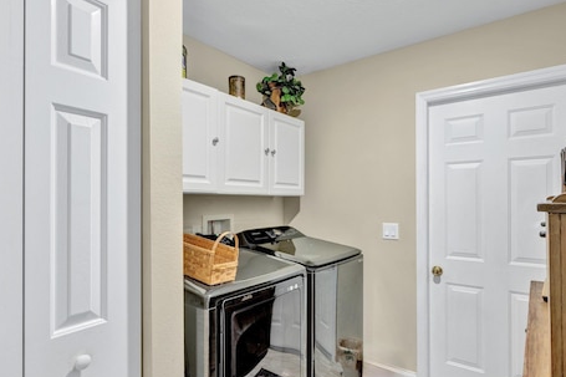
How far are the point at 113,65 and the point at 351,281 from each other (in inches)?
74.3

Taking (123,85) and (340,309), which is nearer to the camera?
(123,85)

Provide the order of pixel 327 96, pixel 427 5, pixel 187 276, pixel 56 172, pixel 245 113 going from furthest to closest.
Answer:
pixel 327 96 > pixel 245 113 > pixel 427 5 > pixel 187 276 > pixel 56 172

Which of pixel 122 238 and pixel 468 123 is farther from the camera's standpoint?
pixel 468 123

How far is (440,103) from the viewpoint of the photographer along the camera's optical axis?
2.24 metres

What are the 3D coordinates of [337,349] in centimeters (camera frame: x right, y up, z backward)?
(36, -105, -212)

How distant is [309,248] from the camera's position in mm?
2263

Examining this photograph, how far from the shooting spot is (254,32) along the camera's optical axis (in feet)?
7.19

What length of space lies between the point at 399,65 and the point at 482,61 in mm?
523

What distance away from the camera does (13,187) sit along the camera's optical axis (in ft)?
2.81

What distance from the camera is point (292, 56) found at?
2546 mm

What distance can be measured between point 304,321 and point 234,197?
1.07 meters

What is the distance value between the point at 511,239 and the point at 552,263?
1.61 metres

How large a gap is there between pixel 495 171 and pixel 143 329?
6.92 ft

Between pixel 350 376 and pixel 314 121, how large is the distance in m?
1.97

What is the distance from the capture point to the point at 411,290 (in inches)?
90.4

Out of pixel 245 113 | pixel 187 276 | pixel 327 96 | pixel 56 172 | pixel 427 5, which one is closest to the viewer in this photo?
pixel 56 172

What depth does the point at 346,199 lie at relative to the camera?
263 cm

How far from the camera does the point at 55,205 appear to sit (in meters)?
0.93

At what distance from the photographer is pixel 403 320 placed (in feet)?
7.60

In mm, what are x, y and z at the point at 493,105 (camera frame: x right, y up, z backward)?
(1329, 521, -2061)

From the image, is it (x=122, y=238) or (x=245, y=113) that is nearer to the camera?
(x=122, y=238)

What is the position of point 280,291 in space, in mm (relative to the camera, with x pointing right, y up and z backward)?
(-8, -532, -1680)
